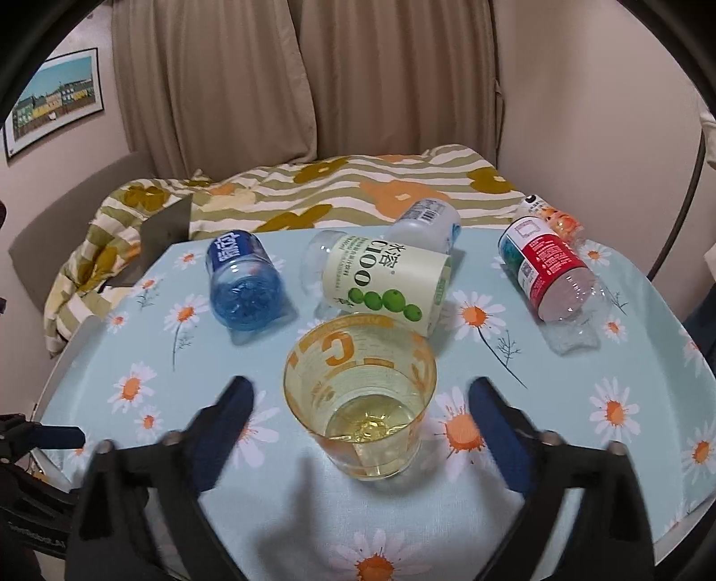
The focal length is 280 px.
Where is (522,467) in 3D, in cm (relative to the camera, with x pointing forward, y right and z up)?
(6.1, 4.9, -4.9)

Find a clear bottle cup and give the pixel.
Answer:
(365, 402)

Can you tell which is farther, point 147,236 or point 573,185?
point 573,185

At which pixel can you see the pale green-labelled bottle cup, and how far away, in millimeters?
[385, 282], 182 millimeters

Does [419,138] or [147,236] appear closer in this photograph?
[147,236]

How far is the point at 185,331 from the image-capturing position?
0.24m

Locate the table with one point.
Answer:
(649, 492)

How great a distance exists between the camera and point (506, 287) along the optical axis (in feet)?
0.80

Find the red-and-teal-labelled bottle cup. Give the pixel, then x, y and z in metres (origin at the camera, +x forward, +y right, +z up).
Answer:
[544,266], at (0.189, 0.154, 0.032)

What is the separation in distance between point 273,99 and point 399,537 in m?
1.59

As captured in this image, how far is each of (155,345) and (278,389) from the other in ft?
0.52

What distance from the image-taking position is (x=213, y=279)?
0.20 m

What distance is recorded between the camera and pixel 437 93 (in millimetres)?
1112

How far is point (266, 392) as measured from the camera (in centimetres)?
18.7

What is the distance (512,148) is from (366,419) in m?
1.42

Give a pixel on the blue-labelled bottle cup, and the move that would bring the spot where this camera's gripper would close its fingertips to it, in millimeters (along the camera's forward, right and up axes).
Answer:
[243,279], offset (72, -91, 56)

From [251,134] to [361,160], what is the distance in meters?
0.69

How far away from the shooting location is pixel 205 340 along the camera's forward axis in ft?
0.75

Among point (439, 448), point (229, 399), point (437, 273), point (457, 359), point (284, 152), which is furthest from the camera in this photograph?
point (284, 152)

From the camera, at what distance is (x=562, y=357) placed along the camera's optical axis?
179 millimetres

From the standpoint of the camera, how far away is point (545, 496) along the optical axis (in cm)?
4.2

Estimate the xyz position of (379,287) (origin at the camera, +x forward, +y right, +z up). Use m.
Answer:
(0.184, 0.014, 0.012)
